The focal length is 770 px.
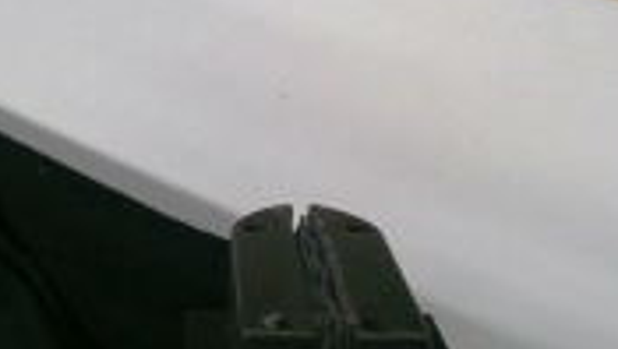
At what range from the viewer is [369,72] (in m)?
0.257

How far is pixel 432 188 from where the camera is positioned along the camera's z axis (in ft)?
0.755

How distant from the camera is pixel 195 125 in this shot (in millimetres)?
250

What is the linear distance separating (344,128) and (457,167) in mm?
37

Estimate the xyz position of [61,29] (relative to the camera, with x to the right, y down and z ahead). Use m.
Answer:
(-0.093, -0.054, 0.280)

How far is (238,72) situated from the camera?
0.261 m

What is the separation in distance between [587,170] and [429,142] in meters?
0.045

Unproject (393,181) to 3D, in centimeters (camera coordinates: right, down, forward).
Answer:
(2.4, 0.2, 23.3)

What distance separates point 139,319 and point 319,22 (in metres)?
0.133

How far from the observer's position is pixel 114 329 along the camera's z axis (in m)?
0.182

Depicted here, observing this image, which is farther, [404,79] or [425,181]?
[404,79]

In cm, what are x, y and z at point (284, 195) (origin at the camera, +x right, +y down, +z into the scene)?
(-0.8, 0.7, 23.3)

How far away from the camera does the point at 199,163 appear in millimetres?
241

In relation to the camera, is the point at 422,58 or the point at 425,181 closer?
the point at 425,181

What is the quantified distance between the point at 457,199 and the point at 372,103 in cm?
4.3

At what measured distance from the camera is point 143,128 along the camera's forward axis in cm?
25.1

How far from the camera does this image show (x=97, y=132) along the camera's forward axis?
252mm

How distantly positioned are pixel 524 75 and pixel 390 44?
4.4cm

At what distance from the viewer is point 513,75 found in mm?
251

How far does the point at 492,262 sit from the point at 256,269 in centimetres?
13.8
